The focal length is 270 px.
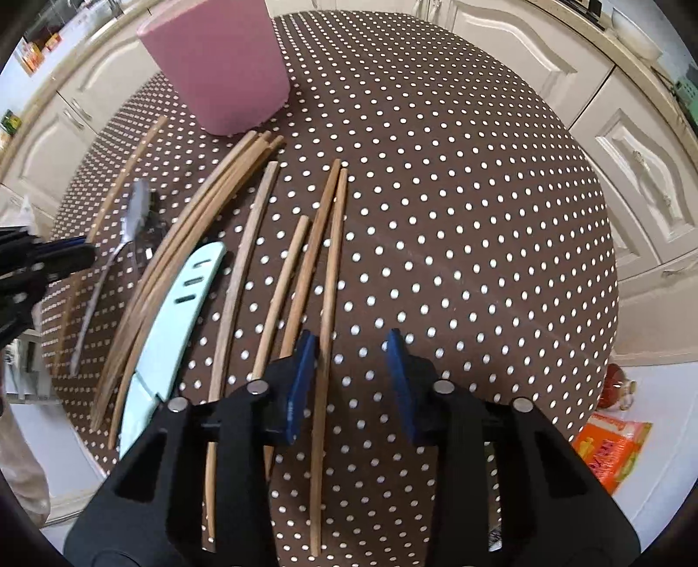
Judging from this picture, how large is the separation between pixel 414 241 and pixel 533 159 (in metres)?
0.12

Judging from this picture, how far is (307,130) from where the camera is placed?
0.15 meters

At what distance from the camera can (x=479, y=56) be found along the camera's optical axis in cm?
18.2

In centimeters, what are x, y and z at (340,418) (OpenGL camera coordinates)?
(-0.4, -6.7, -10.9)

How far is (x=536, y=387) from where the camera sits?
0.11 meters

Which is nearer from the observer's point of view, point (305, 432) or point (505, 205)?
point (305, 432)

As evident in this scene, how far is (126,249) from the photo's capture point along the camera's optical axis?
134 millimetres

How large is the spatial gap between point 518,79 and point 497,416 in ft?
0.92

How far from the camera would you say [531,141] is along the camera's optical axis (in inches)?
5.86

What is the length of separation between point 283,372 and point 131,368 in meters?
0.11

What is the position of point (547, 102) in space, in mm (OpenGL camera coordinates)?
(414, 352, -367)

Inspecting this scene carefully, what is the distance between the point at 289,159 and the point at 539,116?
207mm

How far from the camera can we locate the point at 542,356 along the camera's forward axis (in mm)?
111

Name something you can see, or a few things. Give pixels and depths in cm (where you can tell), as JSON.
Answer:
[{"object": "pale blue knife", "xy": [174, 314]}, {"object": "long bamboo stick", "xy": [325, 340], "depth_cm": 11.6}]

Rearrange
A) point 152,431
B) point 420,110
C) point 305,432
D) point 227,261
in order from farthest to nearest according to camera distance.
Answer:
1. point 420,110
2. point 227,261
3. point 305,432
4. point 152,431

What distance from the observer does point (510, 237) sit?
0.423ft

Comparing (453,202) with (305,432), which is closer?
(305,432)

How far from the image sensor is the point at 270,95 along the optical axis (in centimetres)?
13.7
